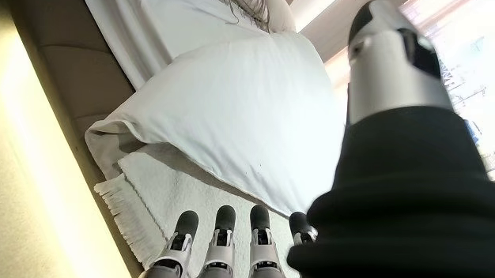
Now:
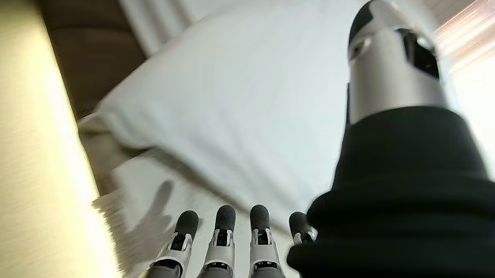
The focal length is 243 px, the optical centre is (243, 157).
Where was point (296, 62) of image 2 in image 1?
[247, 90]
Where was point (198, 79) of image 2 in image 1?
[188, 98]
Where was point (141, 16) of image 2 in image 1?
[120, 39]
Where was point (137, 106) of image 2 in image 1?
[148, 114]
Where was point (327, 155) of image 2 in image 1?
[269, 149]
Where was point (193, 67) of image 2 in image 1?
[184, 90]
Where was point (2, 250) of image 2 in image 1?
out of view
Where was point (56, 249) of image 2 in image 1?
[42, 236]
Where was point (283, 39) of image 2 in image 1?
[238, 74]
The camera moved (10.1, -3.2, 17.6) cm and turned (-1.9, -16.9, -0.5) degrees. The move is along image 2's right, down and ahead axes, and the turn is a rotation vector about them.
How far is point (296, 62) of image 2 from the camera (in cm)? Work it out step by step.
Same point in image 1: (247, 90)
Lens distortion: small
Corrected for the turn = (247, 90) rotated by (1.9, 16.9, 0.5) degrees = (322, 78)
Shift in x = 322 - 296 = 26 px
Pixels from centre = 322 - 243 = 79 px
Depth = (focal length * move right - pixels from centre * move ahead) / shift = (243 * 10.1 - 79 * 17.6) / 26 = (2454.3 - 1390.4) / 26 = 1063.9 / 26 = 40.9 cm
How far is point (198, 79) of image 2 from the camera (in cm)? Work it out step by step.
Same point in image 1: (188, 98)
Lens distortion: small
Corrected for the turn = (188, 98) rotated by (1.9, 16.9, 0.5) degrees = (261, 91)
Shift in x = 261 - 198 = 63 px
Pixels from centre = 261 - 243 = 18 px
Depth = (focal length * move right - pixels from centre * move ahead) / shift = (243 * 10.1 - 18 * 17.6) / 63 = (2454.3 - 316.8) / 63 = 2137.5 / 63 = 33.9 cm
